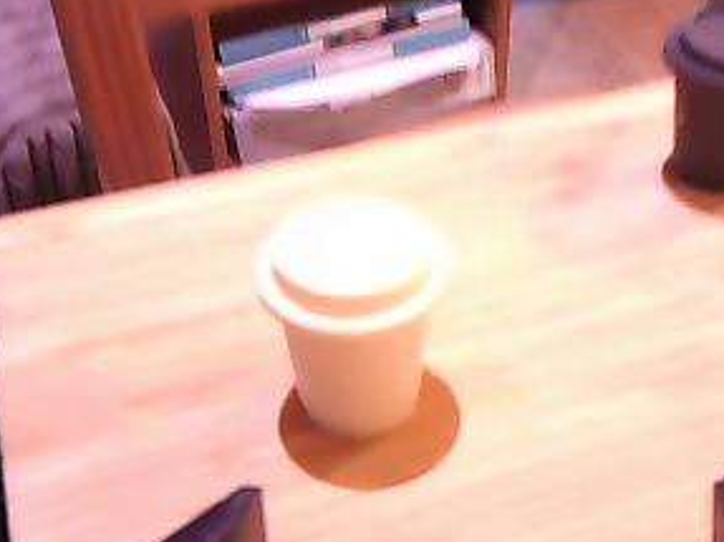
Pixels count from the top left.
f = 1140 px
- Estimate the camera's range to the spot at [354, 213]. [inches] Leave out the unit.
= 8.8
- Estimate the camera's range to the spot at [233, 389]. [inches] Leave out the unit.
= 9.8
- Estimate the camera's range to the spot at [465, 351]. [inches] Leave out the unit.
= 10.1
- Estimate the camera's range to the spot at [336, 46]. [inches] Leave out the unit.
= 53.6
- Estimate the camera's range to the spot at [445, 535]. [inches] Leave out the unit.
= 8.6
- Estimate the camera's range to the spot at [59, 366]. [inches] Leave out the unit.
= 10.1
